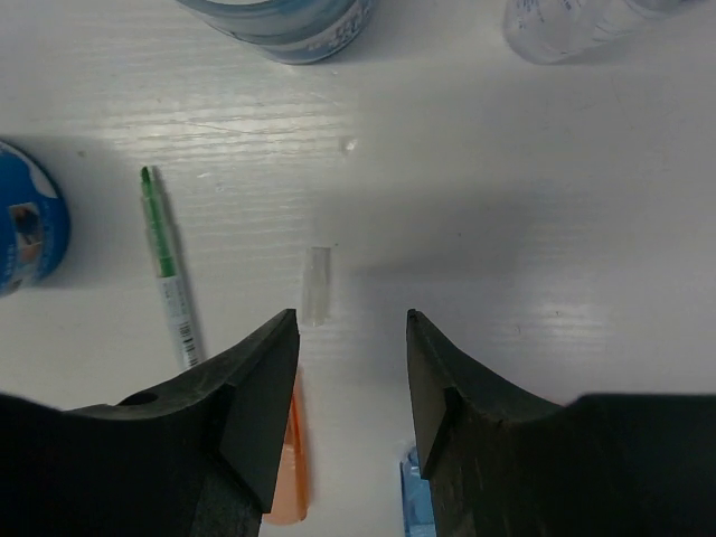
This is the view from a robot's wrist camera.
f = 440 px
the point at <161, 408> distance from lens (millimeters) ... 67
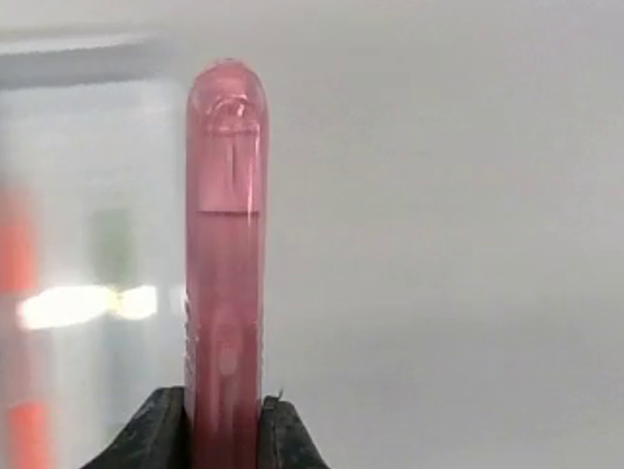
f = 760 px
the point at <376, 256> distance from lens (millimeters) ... 350
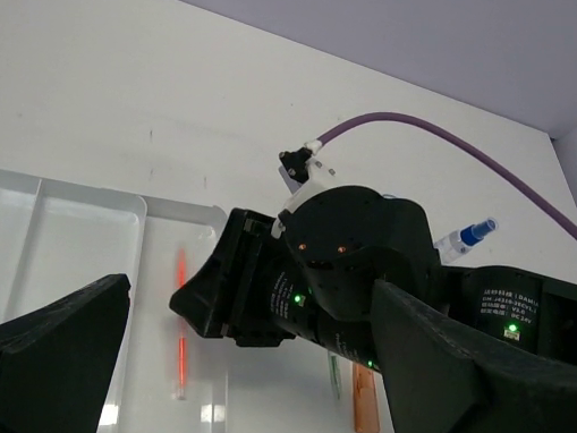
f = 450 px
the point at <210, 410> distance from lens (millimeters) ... 409
